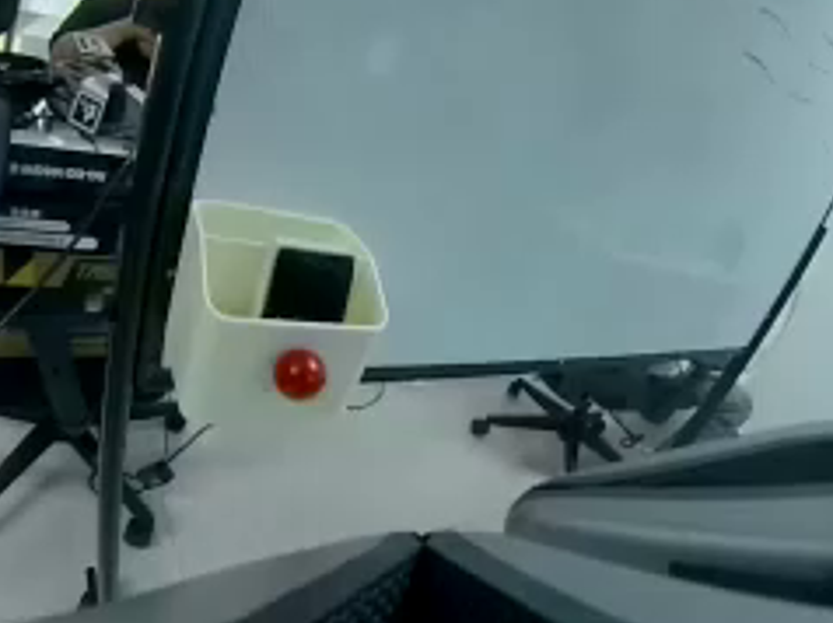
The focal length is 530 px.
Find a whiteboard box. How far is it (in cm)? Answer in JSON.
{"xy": [222, 348], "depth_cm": 29.5}
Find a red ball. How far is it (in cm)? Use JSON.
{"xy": [299, 372], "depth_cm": 31.1}
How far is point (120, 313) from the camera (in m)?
0.335
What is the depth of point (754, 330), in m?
0.979
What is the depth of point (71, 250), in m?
0.719
